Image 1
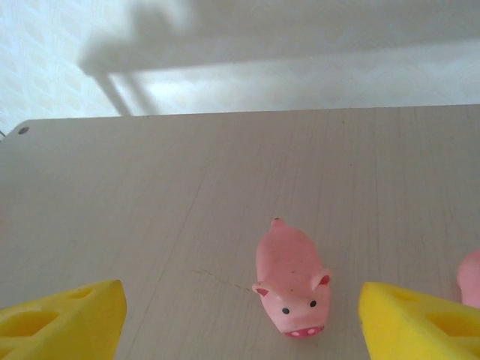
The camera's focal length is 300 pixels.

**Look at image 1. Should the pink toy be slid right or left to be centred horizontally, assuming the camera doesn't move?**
Left

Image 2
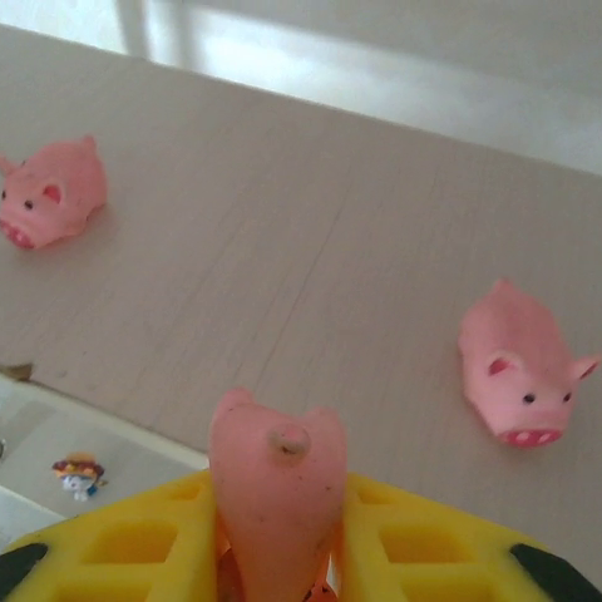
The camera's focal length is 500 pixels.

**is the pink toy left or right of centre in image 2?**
Right

